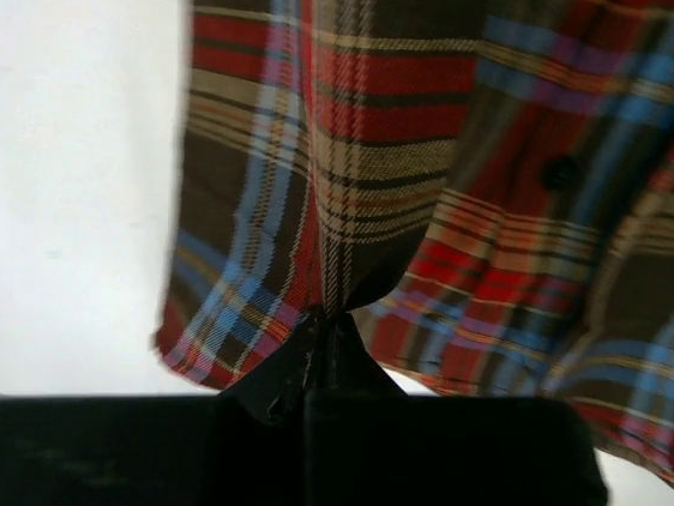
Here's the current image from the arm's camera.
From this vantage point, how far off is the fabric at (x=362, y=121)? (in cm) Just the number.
10.8
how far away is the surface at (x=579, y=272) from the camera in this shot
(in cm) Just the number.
18.6
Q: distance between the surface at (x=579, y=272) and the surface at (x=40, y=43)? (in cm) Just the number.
24.8
